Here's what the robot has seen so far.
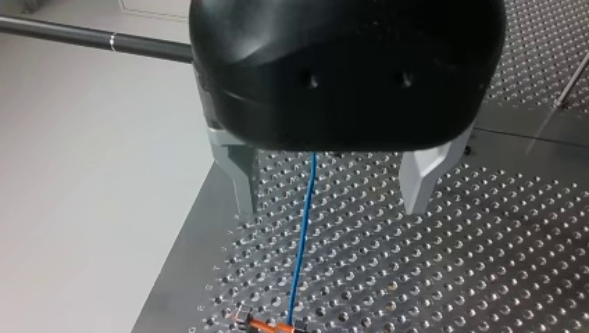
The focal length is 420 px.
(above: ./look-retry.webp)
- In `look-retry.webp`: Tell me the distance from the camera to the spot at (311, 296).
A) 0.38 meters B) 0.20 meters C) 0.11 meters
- A
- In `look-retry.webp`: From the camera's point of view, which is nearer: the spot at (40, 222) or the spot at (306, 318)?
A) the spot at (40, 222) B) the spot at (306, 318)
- B
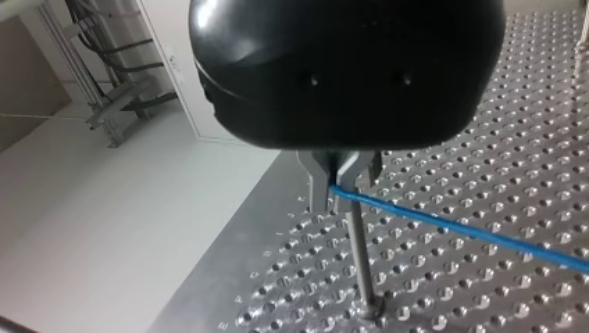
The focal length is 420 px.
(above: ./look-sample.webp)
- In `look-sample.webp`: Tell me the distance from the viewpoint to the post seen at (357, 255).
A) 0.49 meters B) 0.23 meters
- B
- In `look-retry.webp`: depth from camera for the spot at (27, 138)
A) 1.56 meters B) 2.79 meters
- A
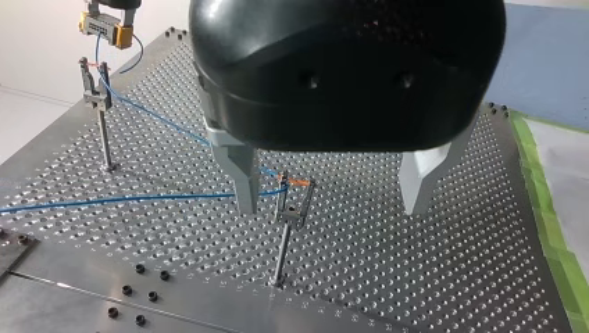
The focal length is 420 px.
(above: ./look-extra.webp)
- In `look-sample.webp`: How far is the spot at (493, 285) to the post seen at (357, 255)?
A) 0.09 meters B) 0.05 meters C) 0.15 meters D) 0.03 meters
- A
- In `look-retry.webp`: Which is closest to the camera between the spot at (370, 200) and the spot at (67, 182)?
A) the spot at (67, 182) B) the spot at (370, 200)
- B
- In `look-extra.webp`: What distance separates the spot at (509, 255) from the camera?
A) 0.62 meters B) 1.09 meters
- A
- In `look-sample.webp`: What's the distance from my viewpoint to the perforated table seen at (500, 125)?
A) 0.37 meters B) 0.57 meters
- A
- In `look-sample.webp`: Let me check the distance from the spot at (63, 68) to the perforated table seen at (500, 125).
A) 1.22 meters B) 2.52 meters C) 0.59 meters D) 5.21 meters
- B
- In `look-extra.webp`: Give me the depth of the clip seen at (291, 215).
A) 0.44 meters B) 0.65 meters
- A
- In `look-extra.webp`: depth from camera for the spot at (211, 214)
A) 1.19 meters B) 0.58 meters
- B
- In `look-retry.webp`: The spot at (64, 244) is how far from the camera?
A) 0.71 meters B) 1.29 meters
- B
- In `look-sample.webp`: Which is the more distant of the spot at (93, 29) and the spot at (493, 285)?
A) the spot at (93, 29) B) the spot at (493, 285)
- A
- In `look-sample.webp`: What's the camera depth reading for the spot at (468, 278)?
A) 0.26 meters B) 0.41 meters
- A
